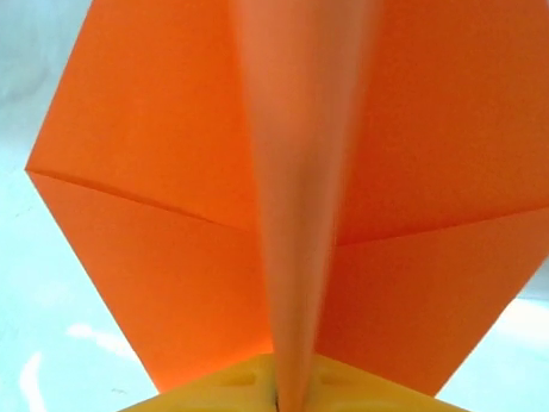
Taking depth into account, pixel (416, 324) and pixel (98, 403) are 6 in apart.
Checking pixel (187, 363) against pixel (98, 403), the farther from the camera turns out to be pixel (98, 403).
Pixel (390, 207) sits 3 in from the camera.
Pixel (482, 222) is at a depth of 3 in.
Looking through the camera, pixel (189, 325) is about 3 in away.
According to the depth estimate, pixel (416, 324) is 3 in from the camera.
